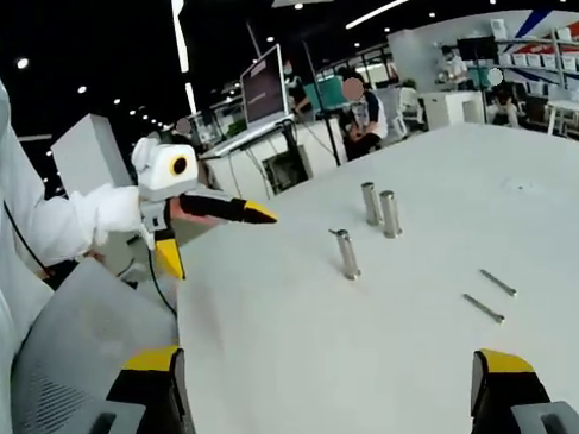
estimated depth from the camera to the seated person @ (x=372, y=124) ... 225 centimetres
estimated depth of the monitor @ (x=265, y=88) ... 78 centimetres
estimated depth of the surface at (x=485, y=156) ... 48 centimetres
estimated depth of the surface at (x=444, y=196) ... 38 centimetres
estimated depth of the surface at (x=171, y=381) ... 7 centimetres
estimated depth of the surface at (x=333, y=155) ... 204 centimetres
